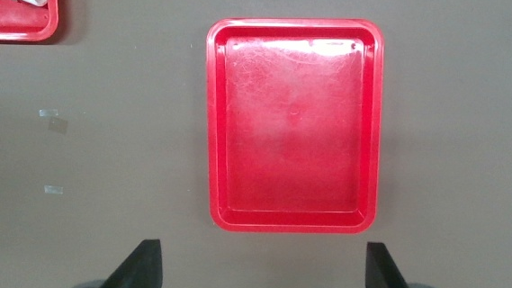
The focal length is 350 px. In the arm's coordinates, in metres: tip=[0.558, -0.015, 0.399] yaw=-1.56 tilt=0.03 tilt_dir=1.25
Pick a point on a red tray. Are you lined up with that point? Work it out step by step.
Red tray: pixel (215, 130)
Going straight down, the gripper lands at: (288, 133)
Gap right in the picture ≈ -0.112 m
Gap up in the picture ≈ 0.008 m
Picture right, in the arm's axes = (cos(yaw), sin(yaw)) = (cos(-1.56), sin(-1.56)) = (0.011, -1.000)
Picture up, in the arm's axes = (-sin(yaw), cos(yaw)) = (1.000, 0.011)
Move = gap right · picture right + gap up · picture up = -0.112 · (0.011, -1.000) + 0.008 · (1.000, 0.011) = (0.007, 0.112) m
Target = tip + move = (0.558, -0.015) + (0.007, 0.112) = (0.565, 0.097) m
Length of the move = √(0.007² + 0.112²) = 0.112 m
Lined up (within 0.02 m)? 0.112 ≥ 0.02, so no
